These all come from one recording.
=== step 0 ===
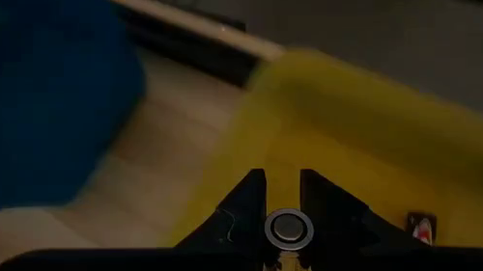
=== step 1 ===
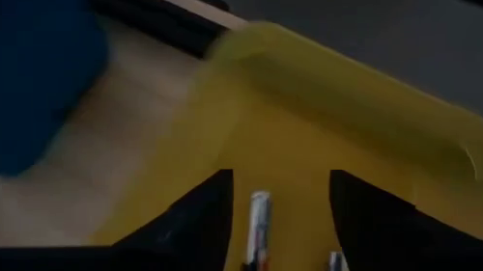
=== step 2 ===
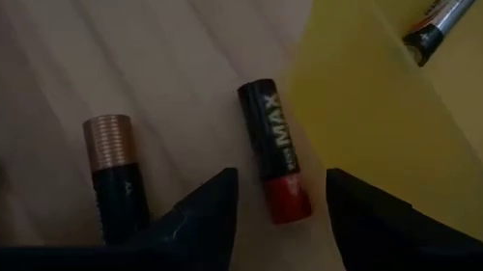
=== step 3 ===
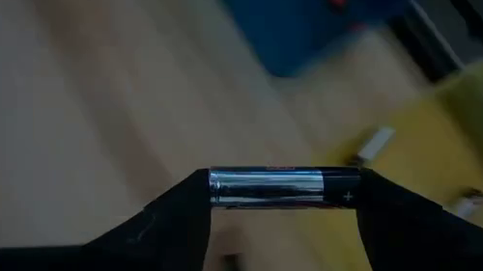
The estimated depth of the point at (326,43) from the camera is 28cm.
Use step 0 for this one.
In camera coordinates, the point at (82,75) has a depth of 24cm.
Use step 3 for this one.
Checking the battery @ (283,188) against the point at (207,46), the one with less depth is the battery @ (283,188).
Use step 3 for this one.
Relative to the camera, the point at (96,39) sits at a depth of 27cm.
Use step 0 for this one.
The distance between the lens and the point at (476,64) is 101cm.
